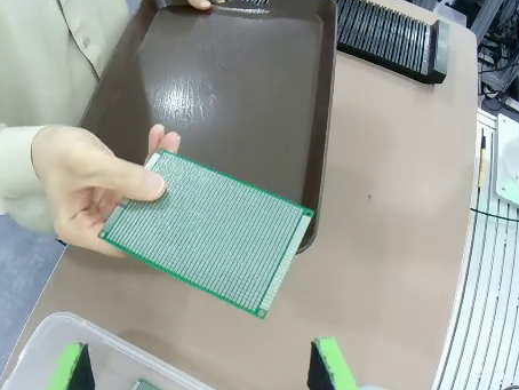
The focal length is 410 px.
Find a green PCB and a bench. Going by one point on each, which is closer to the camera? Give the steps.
Green PCB: pixel (206, 230), depth ≈ 29.4 cm
Bench: pixel (383, 196), depth ≈ 62.1 cm
Depths: 29.4 < 62.1
Closer to the camera: green PCB
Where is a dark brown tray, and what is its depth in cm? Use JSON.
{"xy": [223, 70], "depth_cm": 52.7}
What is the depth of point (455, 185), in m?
0.62
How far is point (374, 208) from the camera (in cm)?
61.4
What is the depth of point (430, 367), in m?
0.52
